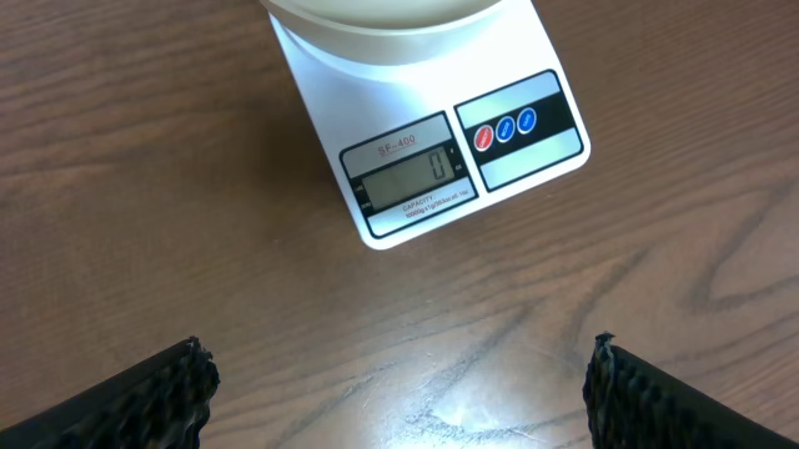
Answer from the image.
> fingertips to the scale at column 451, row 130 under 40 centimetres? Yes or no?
Yes.
